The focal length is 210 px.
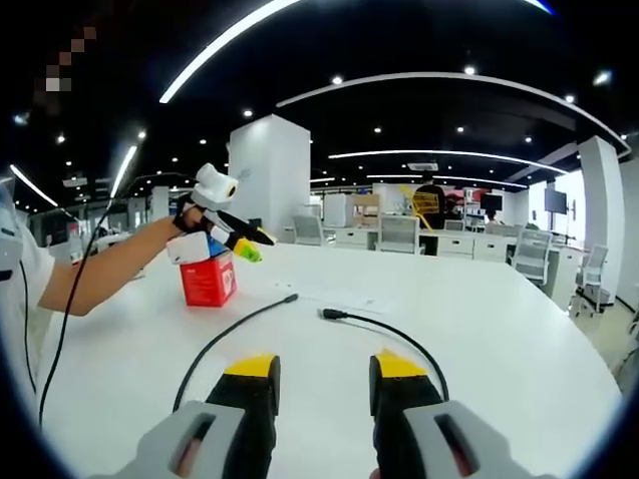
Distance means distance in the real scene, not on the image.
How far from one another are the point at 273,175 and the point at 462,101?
3.277 metres

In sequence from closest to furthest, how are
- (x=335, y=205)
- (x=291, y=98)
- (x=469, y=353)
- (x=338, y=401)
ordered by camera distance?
(x=338, y=401), (x=469, y=353), (x=335, y=205), (x=291, y=98)

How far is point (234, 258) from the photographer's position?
2.767 ft

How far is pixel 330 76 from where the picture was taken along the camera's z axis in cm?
227.6

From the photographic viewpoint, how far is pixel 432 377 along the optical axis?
0.178 metres

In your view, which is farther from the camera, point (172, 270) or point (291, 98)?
point (291, 98)

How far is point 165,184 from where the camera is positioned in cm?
493.3

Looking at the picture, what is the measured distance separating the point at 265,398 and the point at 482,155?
604.6 centimetres

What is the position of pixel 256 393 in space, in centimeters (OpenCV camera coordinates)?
(-2.6, 6.1, 6.6)

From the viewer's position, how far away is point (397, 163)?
510.5 cm

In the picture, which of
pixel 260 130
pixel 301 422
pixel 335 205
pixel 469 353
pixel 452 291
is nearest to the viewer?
pixel 301 422

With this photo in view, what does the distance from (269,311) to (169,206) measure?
6261 millimetres

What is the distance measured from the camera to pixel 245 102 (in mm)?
2730

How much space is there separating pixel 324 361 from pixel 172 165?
6.237 meters

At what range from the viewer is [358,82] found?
2313 mm

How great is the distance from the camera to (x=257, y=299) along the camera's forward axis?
42.7 cm

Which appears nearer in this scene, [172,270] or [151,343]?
[151,343]

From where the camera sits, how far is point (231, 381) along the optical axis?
71 millimetres

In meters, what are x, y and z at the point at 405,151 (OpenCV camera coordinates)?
(2.109, -2.193, 4.618)

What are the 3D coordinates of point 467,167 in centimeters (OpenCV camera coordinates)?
(420.4, -211.8, 472.2)

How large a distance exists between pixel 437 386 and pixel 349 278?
1.373 feet

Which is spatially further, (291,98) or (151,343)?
(291,98)

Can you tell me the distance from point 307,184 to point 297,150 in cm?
63.6
